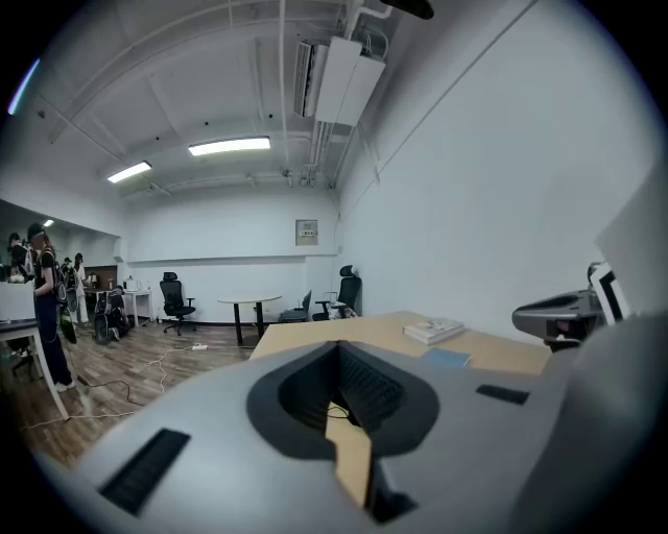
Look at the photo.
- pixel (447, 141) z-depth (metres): 0.68
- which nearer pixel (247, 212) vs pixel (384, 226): pixel (384, 226)
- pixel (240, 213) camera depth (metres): 2.95
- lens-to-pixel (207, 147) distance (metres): 1.45
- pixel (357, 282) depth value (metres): 2.24
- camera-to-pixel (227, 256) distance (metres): 2.88
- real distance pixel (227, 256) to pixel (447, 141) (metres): 3.69
